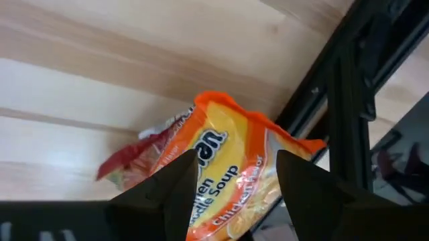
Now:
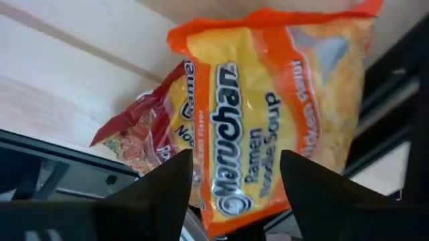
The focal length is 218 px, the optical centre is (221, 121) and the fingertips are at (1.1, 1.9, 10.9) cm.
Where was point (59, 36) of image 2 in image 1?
[47, 120]
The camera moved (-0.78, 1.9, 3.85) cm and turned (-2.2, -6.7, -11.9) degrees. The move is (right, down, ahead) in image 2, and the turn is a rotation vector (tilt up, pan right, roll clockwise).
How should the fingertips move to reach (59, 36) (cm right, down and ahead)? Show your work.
Match in image 1: (47, 120)
Lens distortion: small
With the camera's turn undone = (47, 120) rotated by (2.2, 6.7, 11.9) degrees = (89, 81)
Shift in y = 81 - 36 = 45 px
Pixels from centre = 81 - 121 = -40 px
Depth = (focal length × move down - pixels from centre × move ahead) / shift = (218 × 1.9 - (-40) × 3.85) / 45 = (414.2 - (-154)) / 45 = 568.2 / 45 = 12.6 cm
Right of the camera ≈ -9.5 cm
Down from the camera ≈ -5.0 cm
Offset = (right, down, depth) - fingertips = (-9.5, -5.0, 12.6) - (1.1, 1.9, 10.9) = (-10.6, -6.9, 1.7) cm
Between the fingers? no
